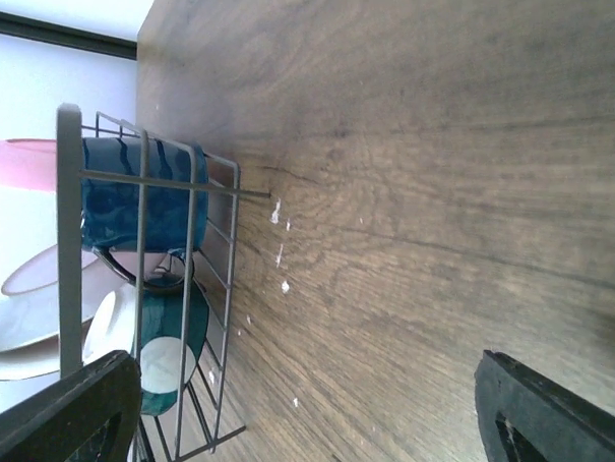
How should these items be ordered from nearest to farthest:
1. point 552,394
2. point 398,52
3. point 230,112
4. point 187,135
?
point 552,394
point 398,52
point 230,112
point 187,135

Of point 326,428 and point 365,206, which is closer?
point 365,206

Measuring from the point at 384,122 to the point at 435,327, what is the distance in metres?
0.082

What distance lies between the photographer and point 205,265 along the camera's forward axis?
0.374 m

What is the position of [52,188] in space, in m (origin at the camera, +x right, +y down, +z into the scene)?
(-0.210, -0.035, 0.321)

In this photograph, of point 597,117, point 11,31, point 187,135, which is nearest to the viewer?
point 597,117

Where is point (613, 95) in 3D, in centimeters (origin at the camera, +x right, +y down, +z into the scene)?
(7.2, -3.2, 9.4)

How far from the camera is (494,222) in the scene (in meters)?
0.120

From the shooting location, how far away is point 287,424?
235 mm

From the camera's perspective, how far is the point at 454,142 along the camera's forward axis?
5.21 inches

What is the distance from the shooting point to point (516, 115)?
114 millimetres

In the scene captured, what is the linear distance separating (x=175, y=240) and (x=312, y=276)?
0.130 m

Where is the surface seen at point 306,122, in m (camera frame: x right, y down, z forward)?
(-0.001, -0.059, 0.215)

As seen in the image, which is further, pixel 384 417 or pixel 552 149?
pixel 384 417

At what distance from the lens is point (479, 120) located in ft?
0.408

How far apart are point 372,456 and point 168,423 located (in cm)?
44.1

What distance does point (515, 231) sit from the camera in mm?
115

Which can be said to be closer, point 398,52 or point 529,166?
point 529,166

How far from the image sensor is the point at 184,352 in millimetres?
242

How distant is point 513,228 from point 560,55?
47 mm

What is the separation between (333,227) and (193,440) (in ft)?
1.122

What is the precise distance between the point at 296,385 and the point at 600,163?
183 mm

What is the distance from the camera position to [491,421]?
8.8 centimetres
